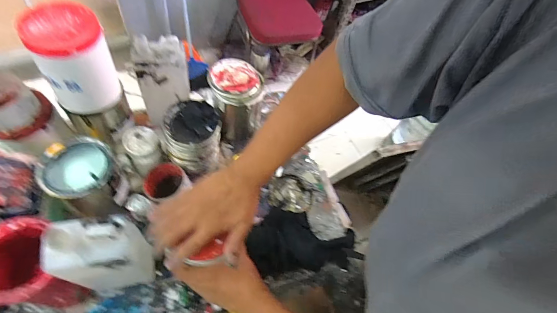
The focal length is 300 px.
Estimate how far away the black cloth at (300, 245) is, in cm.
61.7
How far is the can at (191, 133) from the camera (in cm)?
60.8
